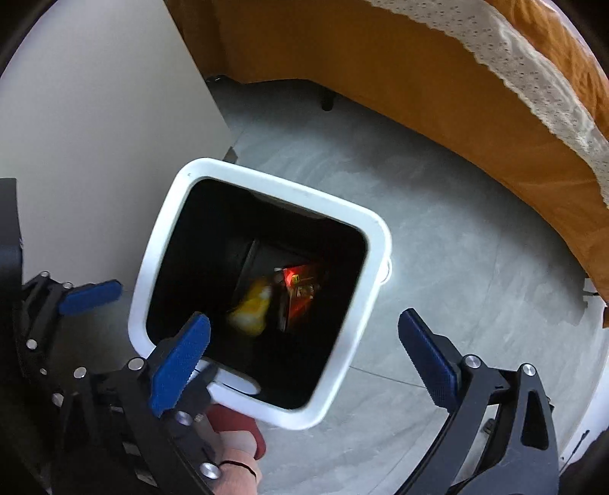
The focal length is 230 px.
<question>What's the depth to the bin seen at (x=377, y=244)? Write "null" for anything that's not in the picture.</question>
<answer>It's roughly 185 mm from the lens.</answer>
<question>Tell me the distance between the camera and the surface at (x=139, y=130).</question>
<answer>The surface at (x=139, y=130) sits about 199 mm away.</answer>
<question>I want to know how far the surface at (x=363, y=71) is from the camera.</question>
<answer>Somewhere near 298 mm.</answer>
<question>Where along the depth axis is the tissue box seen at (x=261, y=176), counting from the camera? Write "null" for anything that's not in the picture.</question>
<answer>null</answer>
